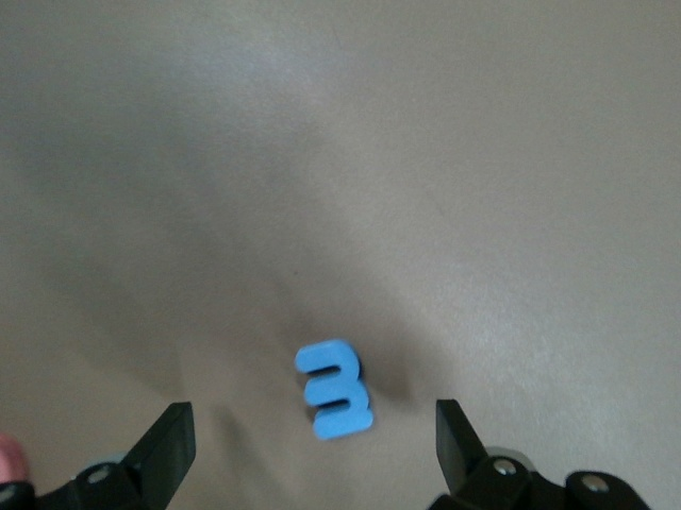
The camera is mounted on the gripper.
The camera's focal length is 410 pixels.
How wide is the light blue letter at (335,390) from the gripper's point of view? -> 2.4 cm wide.
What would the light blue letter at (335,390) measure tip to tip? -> Maybe 3.8 cm.
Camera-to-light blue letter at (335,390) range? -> I'd say 16.3 cm.
